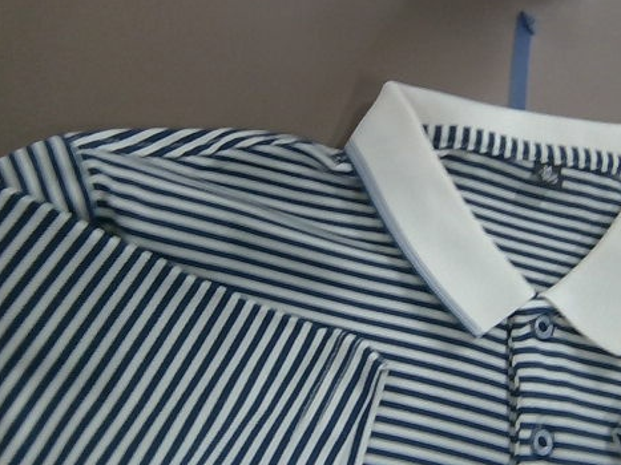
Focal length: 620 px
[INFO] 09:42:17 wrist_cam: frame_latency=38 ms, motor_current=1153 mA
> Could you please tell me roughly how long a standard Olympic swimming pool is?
A standard Olympic swimming pool is 50 metres long.
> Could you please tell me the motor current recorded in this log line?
1153 mA
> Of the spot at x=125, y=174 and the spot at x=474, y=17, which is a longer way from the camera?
the spot at x=474, y=17
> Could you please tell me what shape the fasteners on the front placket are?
They are round.
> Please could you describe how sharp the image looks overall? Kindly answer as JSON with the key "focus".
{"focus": "slightly soft"}
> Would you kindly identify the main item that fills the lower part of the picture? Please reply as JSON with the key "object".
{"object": "striped polo shirt"}
